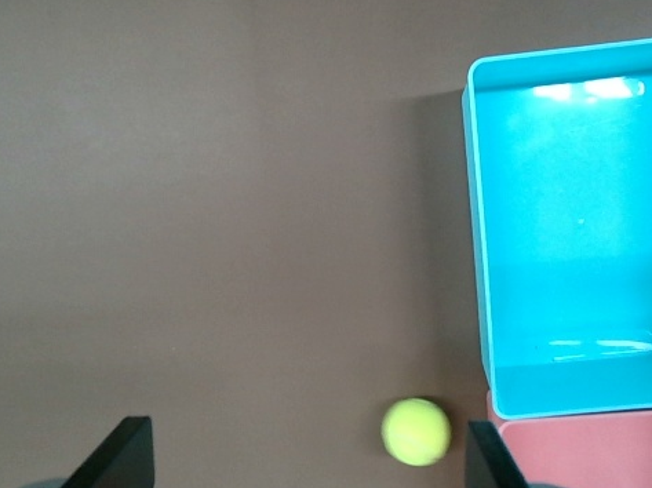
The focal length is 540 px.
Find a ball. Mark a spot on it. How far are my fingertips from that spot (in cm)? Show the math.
Where the fingertips would meet: at (314, 432), depth ≈ 16.4 cm
Ball: at (418, 430), depth ≈ 54.6 cm
Ahead = object depth - fingertip depth = 54.6 - 16.4 = 38.2 cm
Right of the fingertips ≈ 8.1 cm
Down from the fingertips ≈ 13.8 cm
Distance = √(ahead² + right² + down²) = √(38.2² + 8.1² + 13.8²) = 41.4 cm
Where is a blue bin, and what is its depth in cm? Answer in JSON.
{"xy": [594, 207], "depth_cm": 54.2}
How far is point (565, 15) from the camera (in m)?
0.517
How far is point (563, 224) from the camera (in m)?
0.547
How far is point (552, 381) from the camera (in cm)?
53.3
